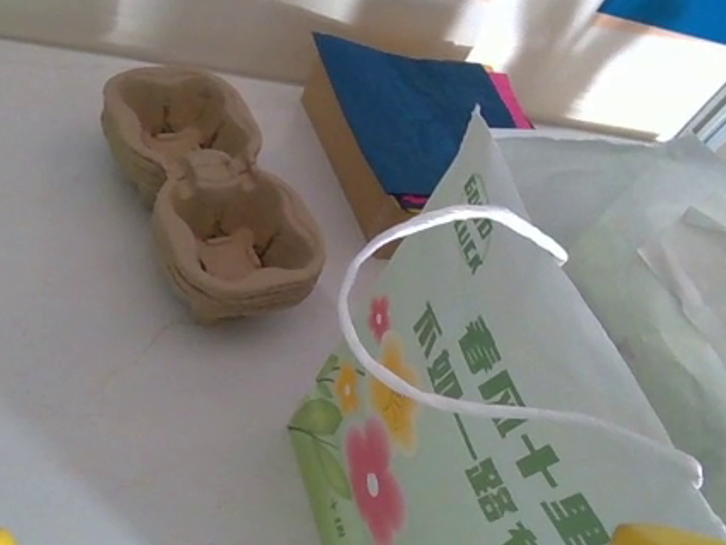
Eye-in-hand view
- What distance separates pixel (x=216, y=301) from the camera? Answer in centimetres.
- approx. 40.9 centimetres
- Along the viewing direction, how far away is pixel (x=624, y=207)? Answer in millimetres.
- approx. 331 millimetres
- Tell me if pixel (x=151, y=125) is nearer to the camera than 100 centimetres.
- yes
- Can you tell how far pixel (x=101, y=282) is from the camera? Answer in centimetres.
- approx. 44.8 centimetres
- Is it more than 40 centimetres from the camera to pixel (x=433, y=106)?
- yes
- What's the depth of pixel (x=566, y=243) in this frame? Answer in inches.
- approx. 14.0 inches
